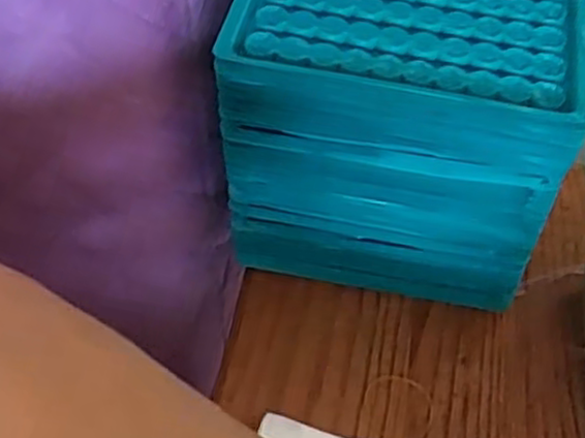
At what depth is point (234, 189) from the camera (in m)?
0.321

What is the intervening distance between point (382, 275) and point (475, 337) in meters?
0.052

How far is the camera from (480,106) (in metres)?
0.251

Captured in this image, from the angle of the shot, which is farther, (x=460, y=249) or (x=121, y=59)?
(x=460, y=249)

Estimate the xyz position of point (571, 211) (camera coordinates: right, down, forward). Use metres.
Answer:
(0.146, -0.004, 0.389)

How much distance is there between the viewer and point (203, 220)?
1.217 ft

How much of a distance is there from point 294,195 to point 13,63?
0.120 m

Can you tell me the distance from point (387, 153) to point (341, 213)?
0.046 metres

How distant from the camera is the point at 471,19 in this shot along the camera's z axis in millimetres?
276

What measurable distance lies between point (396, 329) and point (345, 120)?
0.120m

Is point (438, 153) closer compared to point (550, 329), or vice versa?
point (438, 153)

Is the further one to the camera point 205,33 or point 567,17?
point 205,33

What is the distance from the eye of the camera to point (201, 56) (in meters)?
0.307

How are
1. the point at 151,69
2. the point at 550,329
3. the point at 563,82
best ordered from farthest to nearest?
1. the point at 550,329
2. the point at 151,69
3. the point at 563,82

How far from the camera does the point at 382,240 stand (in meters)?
0.323

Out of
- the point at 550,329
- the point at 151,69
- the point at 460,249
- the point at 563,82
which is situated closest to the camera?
the point at 563,82

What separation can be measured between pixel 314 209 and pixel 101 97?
0.316ft

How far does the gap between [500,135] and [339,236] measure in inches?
3.76

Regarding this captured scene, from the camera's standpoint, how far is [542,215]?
0.284 metres

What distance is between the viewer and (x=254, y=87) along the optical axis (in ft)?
0.865

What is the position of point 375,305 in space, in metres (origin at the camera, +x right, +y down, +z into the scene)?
(0.039, 0.040, 0.355)

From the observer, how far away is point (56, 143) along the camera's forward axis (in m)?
0.319

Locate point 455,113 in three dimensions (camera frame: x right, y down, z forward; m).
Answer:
(0.056, -0.036, 0.256)
